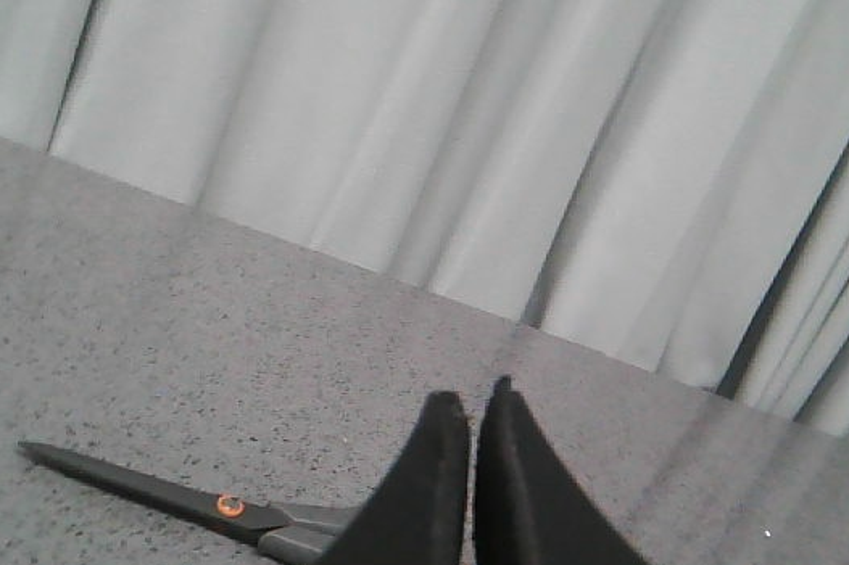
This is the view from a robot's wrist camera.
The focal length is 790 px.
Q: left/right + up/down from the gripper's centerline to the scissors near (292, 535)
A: Roughly 7.0 centimeters left and 15.2 centimeters down.
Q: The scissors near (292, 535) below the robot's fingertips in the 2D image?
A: Yes.
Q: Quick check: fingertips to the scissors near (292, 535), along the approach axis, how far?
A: The scissors near (292, 535): 15.3 centimeters.
